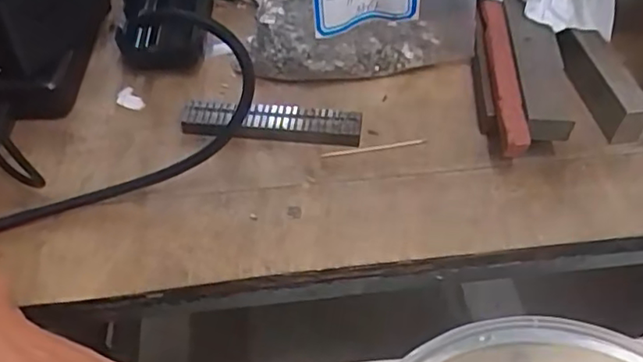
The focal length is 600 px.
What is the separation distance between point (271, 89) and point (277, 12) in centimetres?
4.5

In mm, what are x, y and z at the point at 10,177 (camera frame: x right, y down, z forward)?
(-159, -2, 308)

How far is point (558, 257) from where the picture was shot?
0.298m

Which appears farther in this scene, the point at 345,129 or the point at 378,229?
the point at 345,129

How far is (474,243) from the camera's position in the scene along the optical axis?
0.289 metres

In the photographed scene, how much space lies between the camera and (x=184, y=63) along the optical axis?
0.368m

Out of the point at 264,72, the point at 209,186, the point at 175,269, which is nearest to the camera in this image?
the point at 175,269

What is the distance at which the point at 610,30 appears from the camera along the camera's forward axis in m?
0.370

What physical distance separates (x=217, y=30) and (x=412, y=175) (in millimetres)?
129

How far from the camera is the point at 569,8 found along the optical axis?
349 mm

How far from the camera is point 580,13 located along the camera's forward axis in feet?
1.161

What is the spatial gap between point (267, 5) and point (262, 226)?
14.4 centimetres

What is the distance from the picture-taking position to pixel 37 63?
0.324 metres

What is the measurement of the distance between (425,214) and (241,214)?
0.303 feet

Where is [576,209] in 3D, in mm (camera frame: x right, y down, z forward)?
(127, 14, 301)

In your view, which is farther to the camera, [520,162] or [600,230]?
[520,162]

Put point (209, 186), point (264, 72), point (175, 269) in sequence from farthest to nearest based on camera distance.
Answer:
1. point (264, 72)
2. point (209, 186)
3. point (175, 269)

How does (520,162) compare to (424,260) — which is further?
(520,162)

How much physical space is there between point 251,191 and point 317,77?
8.7 centimetres

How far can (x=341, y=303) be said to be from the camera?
13.70 inches

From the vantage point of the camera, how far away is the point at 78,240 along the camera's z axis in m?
0.291

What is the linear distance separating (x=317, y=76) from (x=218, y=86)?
0.197 ft

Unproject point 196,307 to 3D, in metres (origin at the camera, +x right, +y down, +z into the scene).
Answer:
(-0.070, 0.070, 0.334)
